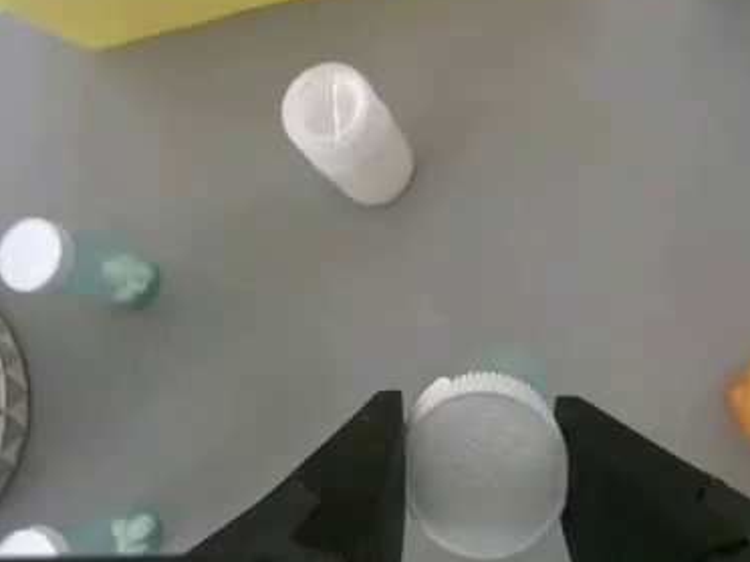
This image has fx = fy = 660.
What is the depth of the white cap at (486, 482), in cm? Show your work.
Physical span ≈ 2.9 cm
Endpoints: (486, 371), (486, 558)
Span in the image = 558 - 371 = 187 px
Depth = focal length × physical span / span in the image = 660 × 2.9 / 187 = 10.2 cm
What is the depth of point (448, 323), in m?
0.247
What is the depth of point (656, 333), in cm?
23.2
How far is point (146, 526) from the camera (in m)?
0.259
